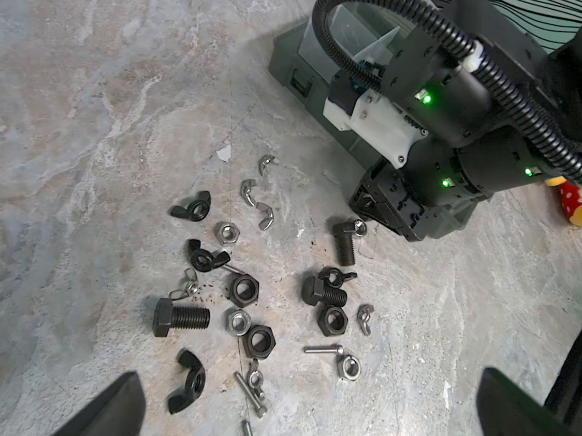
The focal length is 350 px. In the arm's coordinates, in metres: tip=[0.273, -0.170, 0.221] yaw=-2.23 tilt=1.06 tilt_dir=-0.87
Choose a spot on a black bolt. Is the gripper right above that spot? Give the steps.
Black bolt: pixel (172, 315)
Where the gripper would land: (218, 401)
Offset right in the image ≈ -0.044 m
Offset up in the image ≈ 0.053 m
Image right, in the arm's axes = (cos(yaw), sin(yaw)) = (cos(-2.23), sin(-2.23)) = (-0.612, -0.790)
Image up, in the arm's axes = (-sin(yaw), cos(yaw)) = (0.790, -0.612)
Move = offset right × image right + offset up × image up = -0.044 × (-0.612, -0.790) + 0.053 × (0.790, -0.612) = (0.069, 0.002) m
Target = tip + move = (0.273, -0.170) + (0.069, 0.002) = (0.342, -0.168) m
Distance to move = √(0.069² + 0.002²) = 0.069 m
Lined up (within 0.02 m)? 0.069 ≥ 0.02, so no
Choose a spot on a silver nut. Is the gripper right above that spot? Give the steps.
Silver nut: pixel (237, 322)
Where the gripper would land: (218, 401)
Offset right in the image ≈ 0.009 m
Offset up in the image ≈ 0.055 m
Image right, in the arm's axes = (cos(yaw), sin(yaw)) = (cos(-2.23), sin(-2.23)) = (-0.612, -0.790)
Image up, in the arm's axes = (-sin(yaw), cos(yaw)) = (0.790, -0.612)
Move = offset right × image right + offset up × image up = 0.009 × (-0.612, -0.790) + 0.055 × (0.790, -0.612) = (0.038, -0.041) m
Target = tip + move = (0.273, -0.170) + (0.038, -0.041) = (0.311, -0.211) m
Distance to move = √(0.038² + (-0.041)²) = 0.056 m
Lined up (within 0.02 m)? 0.056 ≥ 0.02, so no
